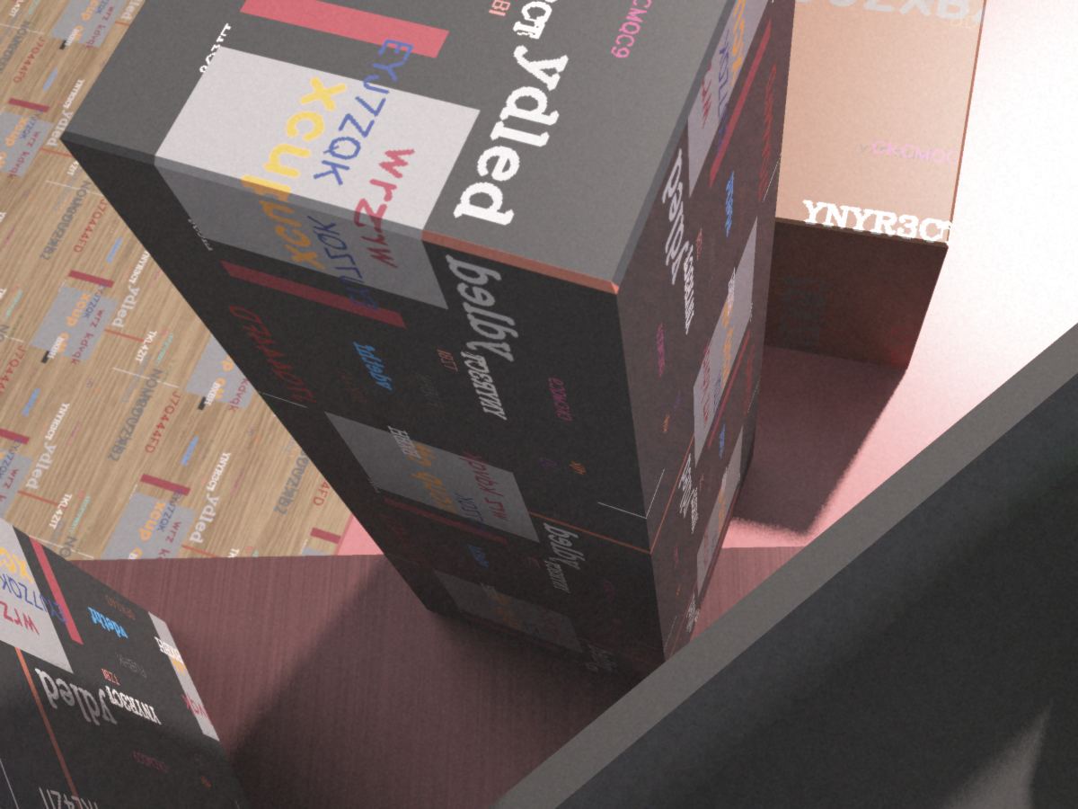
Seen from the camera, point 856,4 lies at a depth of 0.315m.
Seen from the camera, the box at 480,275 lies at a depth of 0.132m.
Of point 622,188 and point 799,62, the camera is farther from point 799,62.
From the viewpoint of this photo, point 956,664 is 0.305m away.
